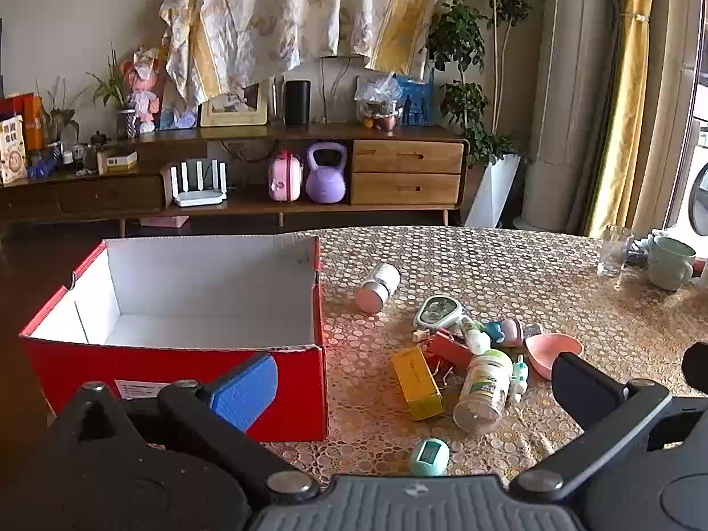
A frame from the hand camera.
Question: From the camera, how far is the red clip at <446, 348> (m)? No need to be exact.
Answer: 0.44 m

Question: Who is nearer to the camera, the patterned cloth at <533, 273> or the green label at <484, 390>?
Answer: the green label

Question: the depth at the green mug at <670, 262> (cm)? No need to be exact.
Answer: 64 cm

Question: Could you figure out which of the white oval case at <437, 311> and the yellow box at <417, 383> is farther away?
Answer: the white oval case

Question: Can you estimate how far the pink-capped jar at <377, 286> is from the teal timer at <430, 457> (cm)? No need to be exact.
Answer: 25 cm

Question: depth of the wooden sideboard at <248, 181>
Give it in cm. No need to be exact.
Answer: 198 cm

